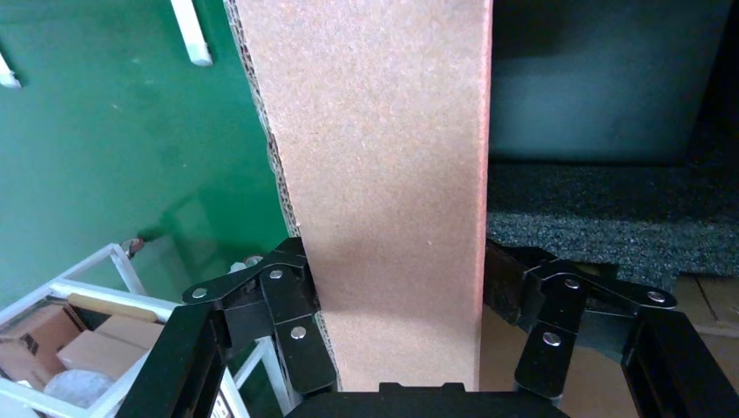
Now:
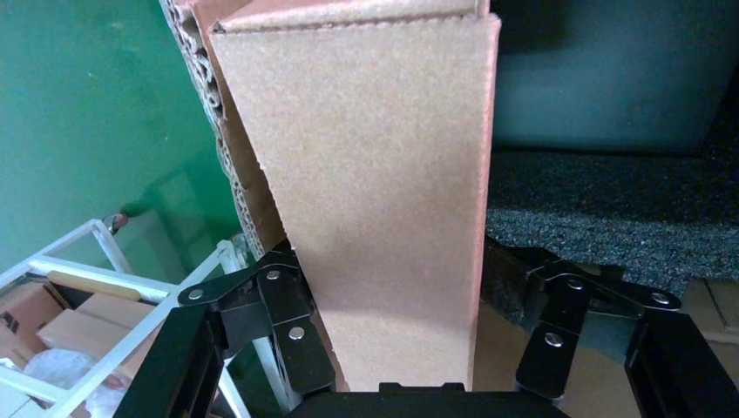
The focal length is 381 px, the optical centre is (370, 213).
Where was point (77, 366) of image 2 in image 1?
[95, 386]
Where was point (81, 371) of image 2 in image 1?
[99, 391]
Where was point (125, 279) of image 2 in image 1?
[141, 300]
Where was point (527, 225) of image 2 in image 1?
[527, 227]
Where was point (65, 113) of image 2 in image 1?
[89, 143]
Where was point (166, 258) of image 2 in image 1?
[179, 281]
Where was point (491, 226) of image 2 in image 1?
[495, 229]
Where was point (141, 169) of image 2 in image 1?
[158, 195]
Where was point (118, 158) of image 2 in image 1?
[136, 184]
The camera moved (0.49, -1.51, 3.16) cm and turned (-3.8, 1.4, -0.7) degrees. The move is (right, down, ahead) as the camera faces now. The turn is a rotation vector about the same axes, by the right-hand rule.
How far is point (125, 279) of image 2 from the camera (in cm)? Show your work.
Match in image 1: (141, 300)
Lens distortion: small
Corrected for the turn = (141, 300) rotated by (3.8, -1.4, 0.7) degrees = (130, 272)
Disparity in y = 272 - 279 = -7 px, too small to triangulate
Estimated depth ≈ 140.0 cm
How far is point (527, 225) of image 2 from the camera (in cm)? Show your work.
Match in image 1: (527, 227)
Lens distortion: small
Corrected for the turn = (527, 227) rotated by (3.8, -1.4, 0.7) degrees = (516, 204)
Disparity in y = 204 - 225 = -21 px
Pixels from centre = 204 - 213 = -9 px
Depth = (focal length × move down - pixels from centre × move ahead) / disparity = (381 × (-1.51) - (-9) × 3.16) / (-21) = (-575.31 - (-28.44)) / (-21) = -546.87 / (-21) = 26.0 cm
